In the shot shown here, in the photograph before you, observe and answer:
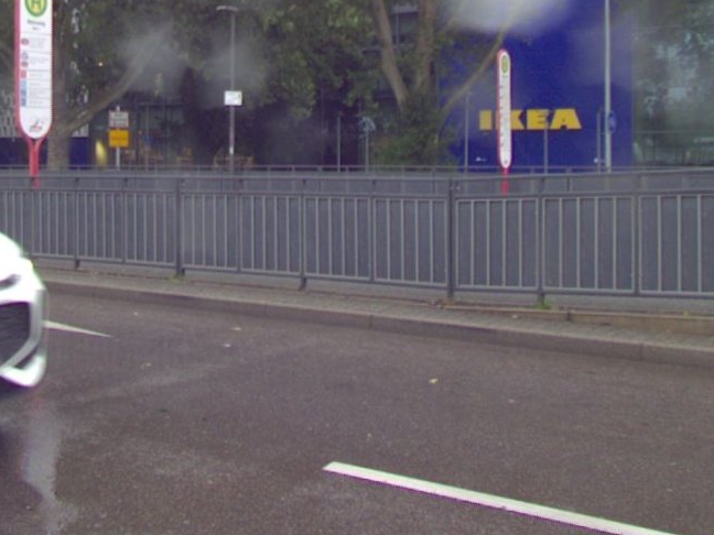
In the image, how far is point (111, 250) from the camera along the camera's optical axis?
10758 mm

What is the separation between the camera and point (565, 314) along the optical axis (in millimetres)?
8250

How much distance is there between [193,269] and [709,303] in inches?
175

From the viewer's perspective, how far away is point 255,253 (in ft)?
32.1

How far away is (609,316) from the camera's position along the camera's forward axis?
801cm

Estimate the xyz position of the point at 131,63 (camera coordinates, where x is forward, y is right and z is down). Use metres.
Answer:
(50.29, -10.60, -9.29)

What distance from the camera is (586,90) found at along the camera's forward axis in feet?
195

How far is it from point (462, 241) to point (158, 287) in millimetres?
2925

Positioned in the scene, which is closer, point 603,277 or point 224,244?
point 603,277

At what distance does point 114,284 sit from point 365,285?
2.39 metres

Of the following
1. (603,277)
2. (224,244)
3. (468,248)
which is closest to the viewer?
(603,277)

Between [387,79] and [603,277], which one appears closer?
[603,277]

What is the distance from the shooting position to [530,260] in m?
8.52

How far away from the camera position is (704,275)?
25.8 feet

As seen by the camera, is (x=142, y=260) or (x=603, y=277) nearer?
(x=603, y=277)

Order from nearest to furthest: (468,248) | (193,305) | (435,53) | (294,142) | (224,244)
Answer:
(468,248), (193,305), (224,244), (435,53), (294,142)

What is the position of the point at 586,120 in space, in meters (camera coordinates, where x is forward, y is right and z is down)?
(59.62, 11.85, -7.60)

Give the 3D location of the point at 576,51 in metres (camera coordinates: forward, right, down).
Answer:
(59.61, 11.48, -11.20)

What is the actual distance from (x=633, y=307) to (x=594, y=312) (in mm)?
261

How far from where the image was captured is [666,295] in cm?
816

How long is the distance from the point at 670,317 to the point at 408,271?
211 cm

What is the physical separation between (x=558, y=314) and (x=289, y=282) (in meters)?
2.66

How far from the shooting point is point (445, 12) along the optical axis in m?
39.9
